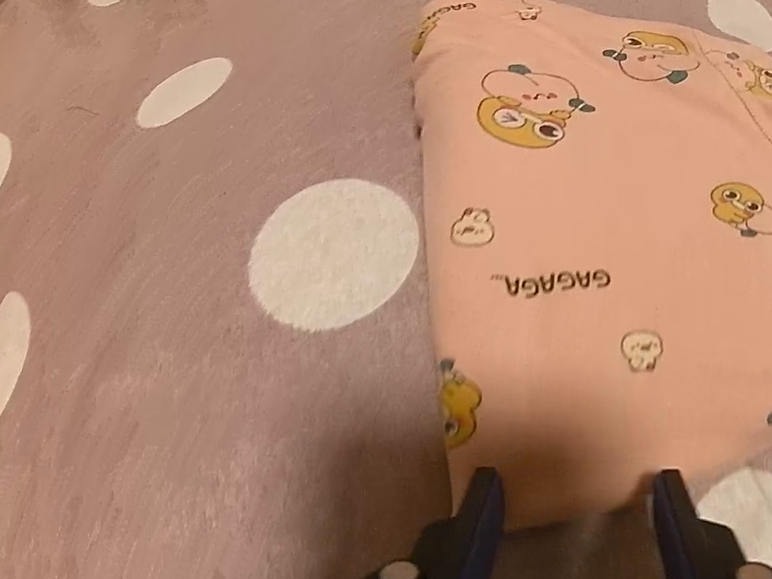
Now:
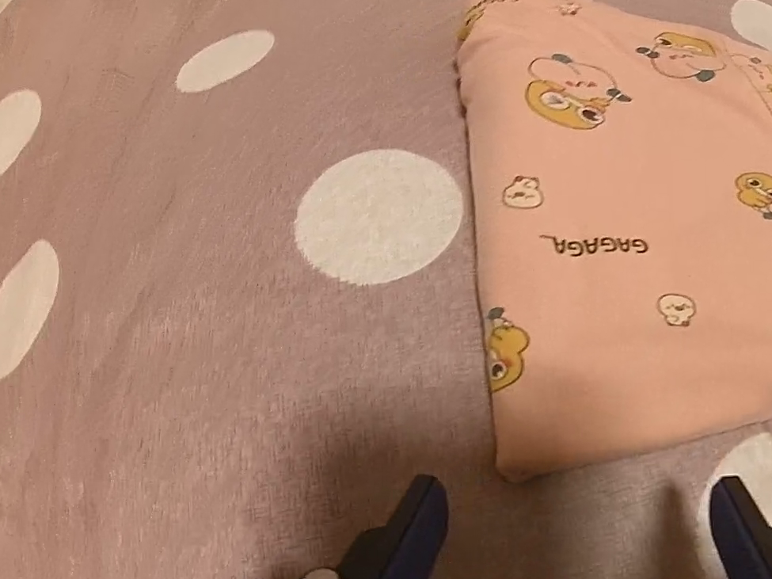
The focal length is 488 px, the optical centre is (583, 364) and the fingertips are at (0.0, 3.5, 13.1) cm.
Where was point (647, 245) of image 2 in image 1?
[609, 277]
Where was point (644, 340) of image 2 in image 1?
[604, 388]
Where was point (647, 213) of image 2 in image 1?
[610, 239]
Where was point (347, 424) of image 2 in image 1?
[304, 482]
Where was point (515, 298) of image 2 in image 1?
[464, 349]
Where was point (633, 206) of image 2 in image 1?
[594, 232]
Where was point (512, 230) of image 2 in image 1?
[461, 272]
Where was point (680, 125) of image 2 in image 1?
[648, 132]
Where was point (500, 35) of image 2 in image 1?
[453, 47]
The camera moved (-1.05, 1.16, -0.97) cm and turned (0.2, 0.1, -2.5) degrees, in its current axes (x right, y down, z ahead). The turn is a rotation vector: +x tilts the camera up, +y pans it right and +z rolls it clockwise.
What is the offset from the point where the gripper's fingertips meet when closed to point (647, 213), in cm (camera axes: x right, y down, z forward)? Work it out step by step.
Match in image 1: (610, 239)
Lens distortion: small
Corrected for the turn = (610, 239) rotated by (-0.2, -0.1, 2.5) degrees = (615, 242)
Shift in x = 615 - 647 = -32 px
Pixels from centre = 615 - 583 = 32 px
Depth = (focal length · move right - pixels from centre · move ahead) / shift = (488 · (-1.05) - 32 · (-0.97)) / (-32) = (-512.4 - (-31.04)) / (-32) = -481.36 / (-32) = 15.0 cm
Right of the camera ≈ 2.0 cm
Down from the camera ≈ -4.8 cm
Offset = (right, down, depth) - fingertips = (2.0, -4.8, 15.0) - (0.0, 3.5, 13.1) = (2.0, -8.3, 1.9) cm
Between the fingers? no
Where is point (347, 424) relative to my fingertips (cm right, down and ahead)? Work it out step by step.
Match in image 1: (304, 482)
Lens distortion: too large to triangulate
Estimated depth ≈ 11.6 cm
Right of the camera ≈ -6.1 cm
Down from the camera ≈ 1.6 cm
Offset = (right, down, depth) - fingertips = (-6.1, 1.6, 11.6) - (0.0, 3.5, 13.1) = (-6.1, -1.9, -1.5) cm
Between the fingers? no
